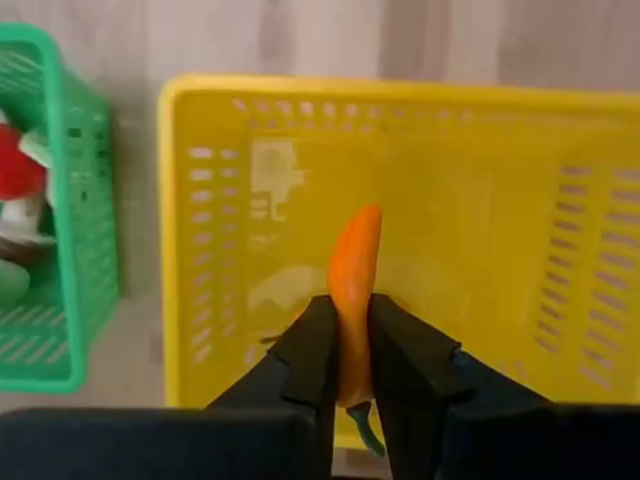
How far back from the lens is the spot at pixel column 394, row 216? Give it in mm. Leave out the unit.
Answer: 180
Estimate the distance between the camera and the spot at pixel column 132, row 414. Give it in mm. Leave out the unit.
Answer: 34
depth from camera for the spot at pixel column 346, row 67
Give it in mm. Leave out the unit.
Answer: 171
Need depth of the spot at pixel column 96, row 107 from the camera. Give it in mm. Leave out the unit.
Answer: 161
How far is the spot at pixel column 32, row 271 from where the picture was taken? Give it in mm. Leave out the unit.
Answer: 183
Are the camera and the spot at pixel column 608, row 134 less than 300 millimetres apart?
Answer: Yes
